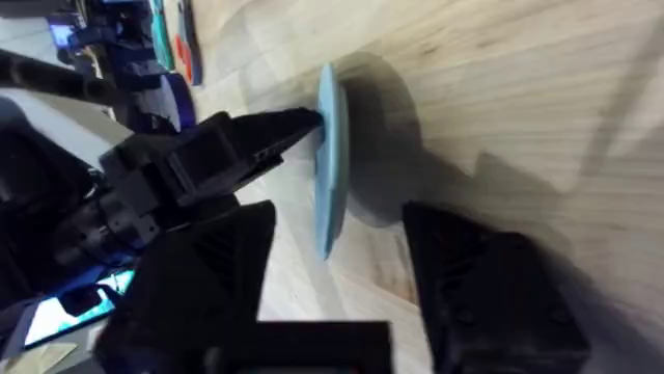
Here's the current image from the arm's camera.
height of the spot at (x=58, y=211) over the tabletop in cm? 17.6 centimetres
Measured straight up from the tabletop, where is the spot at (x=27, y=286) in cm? 20.5 centimetres
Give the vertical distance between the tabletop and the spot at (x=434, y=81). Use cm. 0.0 centimetres
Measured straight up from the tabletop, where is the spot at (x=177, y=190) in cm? 10.6 centimetres
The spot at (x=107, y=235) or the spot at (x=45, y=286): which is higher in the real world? the spot at (x=45, y=286)
